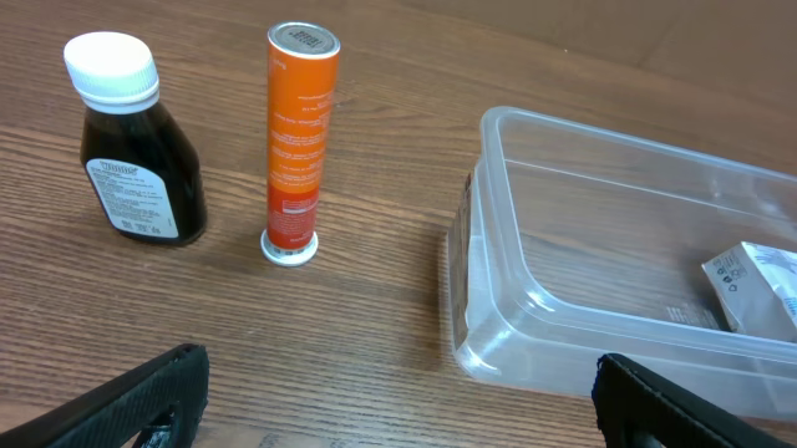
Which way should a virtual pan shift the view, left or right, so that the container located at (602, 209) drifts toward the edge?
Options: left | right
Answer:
left
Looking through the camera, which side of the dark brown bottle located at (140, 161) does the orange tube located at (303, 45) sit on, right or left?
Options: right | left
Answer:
right
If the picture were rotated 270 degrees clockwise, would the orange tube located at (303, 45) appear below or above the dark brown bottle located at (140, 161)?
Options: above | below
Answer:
above
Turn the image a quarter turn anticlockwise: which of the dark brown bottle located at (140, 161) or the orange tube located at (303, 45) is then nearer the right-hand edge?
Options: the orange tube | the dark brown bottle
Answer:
the dark brown bottle
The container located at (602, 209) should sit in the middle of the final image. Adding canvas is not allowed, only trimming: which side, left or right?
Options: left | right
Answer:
left
